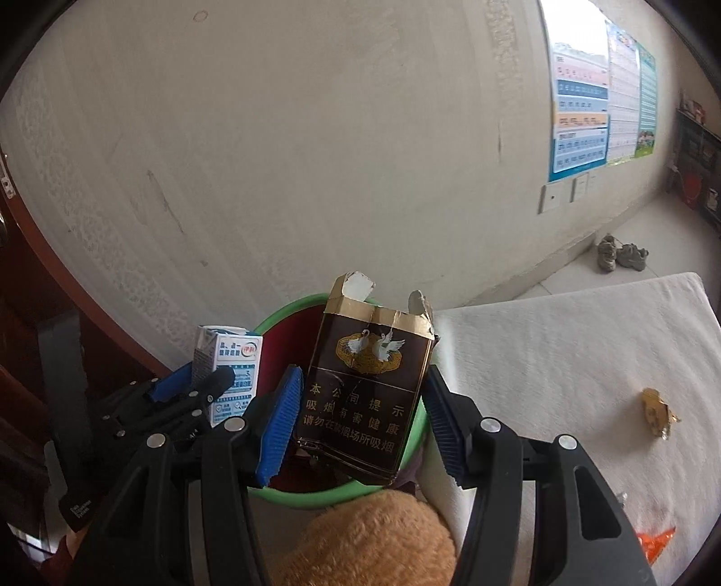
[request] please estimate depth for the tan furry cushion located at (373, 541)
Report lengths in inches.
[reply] 5.0 inches
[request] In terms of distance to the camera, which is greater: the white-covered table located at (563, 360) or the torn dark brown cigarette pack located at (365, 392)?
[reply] the white-covered table
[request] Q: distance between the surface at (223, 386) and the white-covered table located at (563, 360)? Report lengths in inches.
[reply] 12.7 inches
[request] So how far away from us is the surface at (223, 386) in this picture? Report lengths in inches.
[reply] 7.2 inches
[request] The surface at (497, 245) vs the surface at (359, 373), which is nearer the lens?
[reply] the surface at (359, 373)
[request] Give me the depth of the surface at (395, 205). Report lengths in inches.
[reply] 18.2 inches
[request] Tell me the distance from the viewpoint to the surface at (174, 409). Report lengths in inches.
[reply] 5.3 inches
